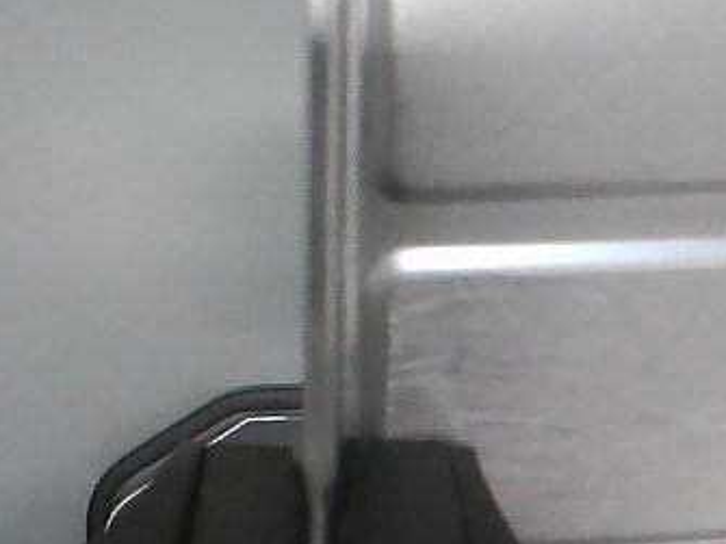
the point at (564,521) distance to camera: 13.9 cm
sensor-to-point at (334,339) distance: 11.6 cm
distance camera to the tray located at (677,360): 13.4 cm
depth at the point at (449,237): 12.3 cm
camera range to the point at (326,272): 11.5 cm
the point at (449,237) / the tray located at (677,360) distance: 3.4 cm
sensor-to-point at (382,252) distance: 12.1 cm
